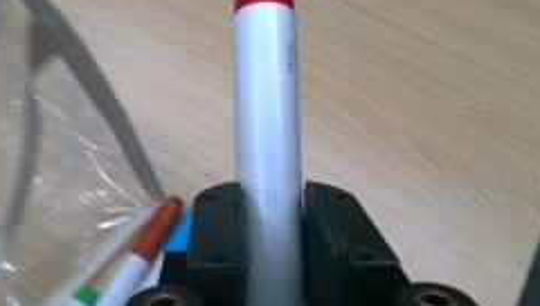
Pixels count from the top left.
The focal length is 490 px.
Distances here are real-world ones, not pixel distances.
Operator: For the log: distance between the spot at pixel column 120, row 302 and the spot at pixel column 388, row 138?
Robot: 22.0 centimeters
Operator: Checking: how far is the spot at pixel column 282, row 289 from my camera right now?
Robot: 10.3 centimeters
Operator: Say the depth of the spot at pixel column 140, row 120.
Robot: 35.2 centimeters
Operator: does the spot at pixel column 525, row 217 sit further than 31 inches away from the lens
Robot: no
